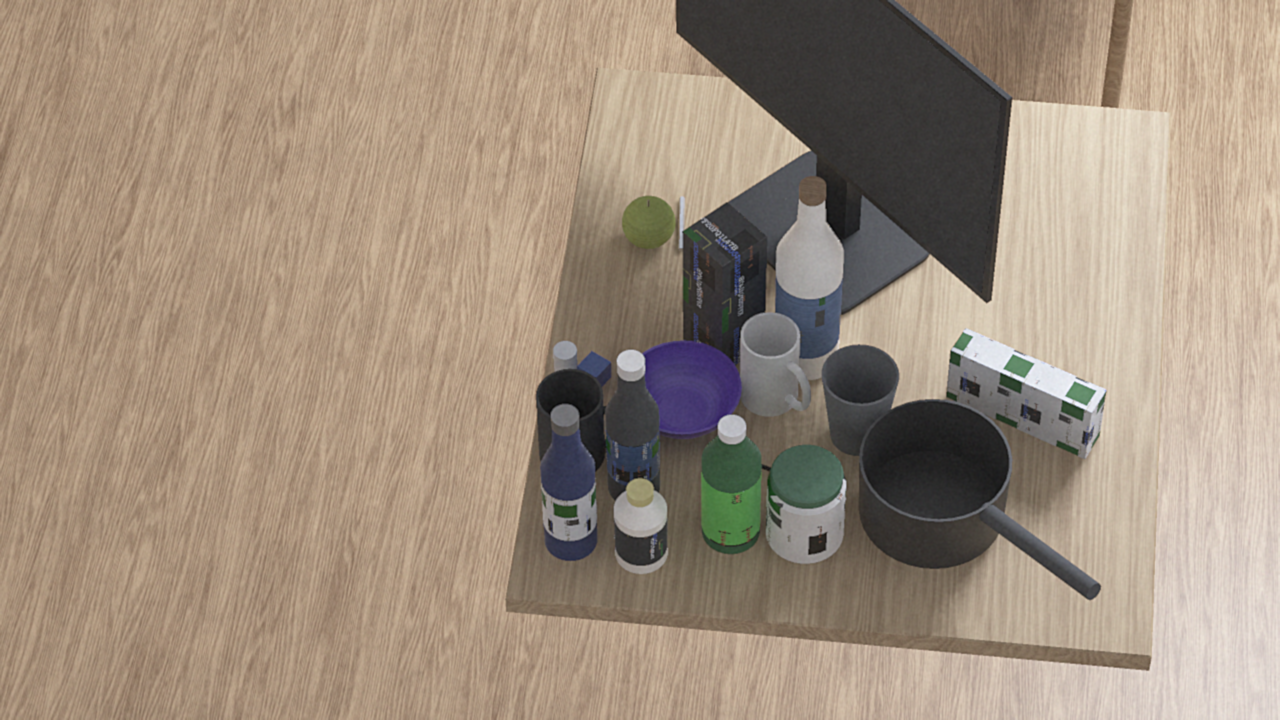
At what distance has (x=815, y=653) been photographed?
4919 millimetres

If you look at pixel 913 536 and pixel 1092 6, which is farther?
pixel 1092 6

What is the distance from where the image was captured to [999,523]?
3846mm

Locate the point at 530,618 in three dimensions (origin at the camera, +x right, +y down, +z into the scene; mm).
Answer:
(-155, 366, 4962)

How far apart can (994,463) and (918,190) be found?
1.054 ft

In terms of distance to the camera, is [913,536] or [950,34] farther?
[950,34]

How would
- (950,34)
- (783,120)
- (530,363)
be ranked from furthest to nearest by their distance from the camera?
(950,34) → (530,363) → (783,120)

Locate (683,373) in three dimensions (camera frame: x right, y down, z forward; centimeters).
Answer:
(5.1, 1.6, 408.8)

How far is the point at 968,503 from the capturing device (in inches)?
156.61

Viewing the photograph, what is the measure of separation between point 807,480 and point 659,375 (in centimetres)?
29.8

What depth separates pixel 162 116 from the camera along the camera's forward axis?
556.3cm

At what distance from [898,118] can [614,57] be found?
5.715ft

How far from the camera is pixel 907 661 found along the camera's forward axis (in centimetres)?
490.9

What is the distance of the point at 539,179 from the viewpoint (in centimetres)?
547.0

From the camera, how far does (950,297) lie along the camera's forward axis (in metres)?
4.169

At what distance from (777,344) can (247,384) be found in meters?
1.387

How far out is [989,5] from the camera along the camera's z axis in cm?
568.8
